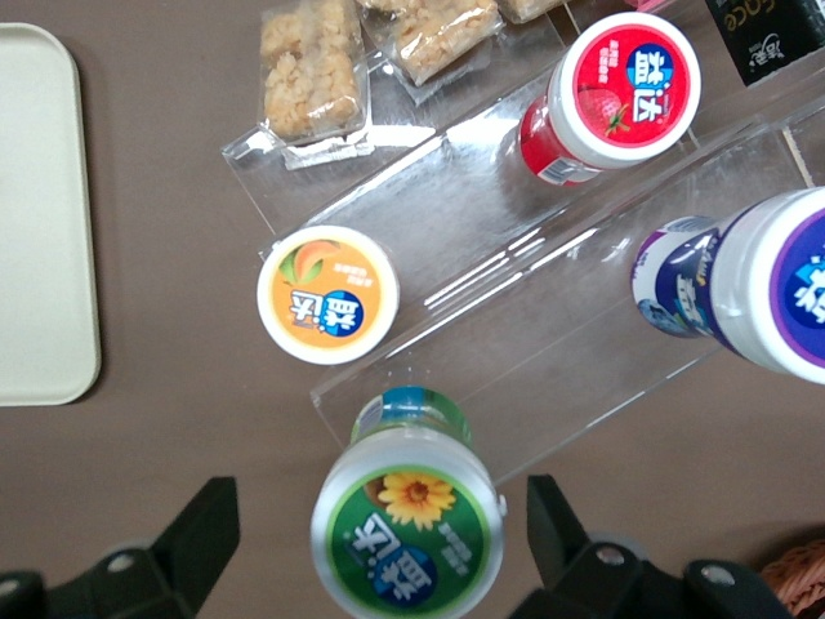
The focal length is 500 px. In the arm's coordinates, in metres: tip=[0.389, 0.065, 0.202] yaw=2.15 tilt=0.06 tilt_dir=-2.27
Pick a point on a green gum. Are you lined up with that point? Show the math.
Green gum: at (406, 537)
Going straight down, the gripper lands at: (387, 480)
Error right in the picture ≈ 0.007 m
Error up in the picture ≈ -0.008 m
Picture right, in the arm's axes = (cos(yaw), sin(yaw)) = (cos(2.15), sin(2.15)) = (-0.547, 0.837)
Picture up, in the arm's axes = (-sin(yaw), cos(yaw)) = (-0.837, -0.547)
Move = error right * picture right + error up * picture up = 0.007 * (-0.547, 0.837) + (-0.008) * (-0.837, -0.547) = (0.003, 0.010) m
Target = tip + move = (0.389, 0.065) + (0.003, 0.010) = (0.392, 0.075) m
Distance to move = sqrt(0.003^2 + 0.010^2) = 0.010 m
Lined up (within 0.02 m)? 0.010 < 0.02, so yes
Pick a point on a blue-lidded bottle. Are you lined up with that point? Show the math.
Blue-lidded bottle: at (774, 283)
Going straight down, the gripper lands at: (387, 480)
Error right in the picture ≈ 0.107 m
Error up in the picture ≈ 0.059 m
Picture right, in the arm's axes = (cos(yaw), sin(yaw)) = (cos(2.15), sin(2.15)) = (-0.547, 0.837)
Picture up, in the arm's axes = (-sin(yaw), cos(yaw)) = (-0.837, -0.547)
Move = error right * picture right + error up * picture up = 0.107 * (-0.547, 0.837) + 0.059 * (-0.837, -0.547) = (-0.108, 0.057) m
Target = tip + move = (0.389, 0.065) + (-0.108, 0.057) = (0.281, 0.122) m
Distance to move = sqrt((-0.108)^2 + 0.057^2) = 0.122 m
Lined up (within 0.02 m)? 0.122 >= 0.02, so no
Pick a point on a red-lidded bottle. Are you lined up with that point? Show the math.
Red-lidded bottle: at (619, 92)
Going straight down, the gripper lands at: (387, 480)
Error right in the picture ≈ 0.088 m
Error up in the picture ≈ 0.131 m
Picture right, in the arm's axes = (cos(yaw), sin(yaw)) = (cos(2.15), sin(2.15)) = (-0.547, 0.837)
Picture up, in the arm's axes = (-sin(yaw), cos(yaw)) = (-0.837, -0.547)
Move = error right * picture right + error up * picture up = 0.088 * (-0.547, 0.837) + 0.131 * (-0.837, -0.547) = (-0.158, 0.002) m
Target = tip + move = (0.389, 0.065) + (-0.158, 0.002) = (0.231, 0.067) m
Distance to move = sqrt((-0.158)^2 + 0.002^2) = 0.158 m
Lined up (within 0.02 m)? 0.158 >= 0.02, so no
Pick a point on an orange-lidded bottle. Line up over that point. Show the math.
Orange-lidded bottle: at (328, 293)
Going straight down, the gripper lands at: (387, 480)
Error right in the picture ≈ -0.024 m
Error up in the picture ≈ 0.058 m
Picture right, in the arm's axes = (cos(yaw), sin(yaw)) = (cos(2.15), sin(2.15)) = (-0.547, 0.837)
Picture up, in the arm's axes = (-sin(yaw), cos(yaw)) = (-0.837, -0.547)
Move = error right * picture right + error up * picture up = -0.024 * (-0.547, 0.837) + 0.058 * (-0.837, -0.547) = (-0.035, -0.052) m
Target = tip + move = (0.389, 0.065) + (-0.035, -0.052) = (0.354, 0.013) m
Distance to move = sqrt((-0.035)^2 + (-0.052)^2) = 0.063 m
Lined up before the move (within 0.02 m)? 0.063 >= 0.02, so no
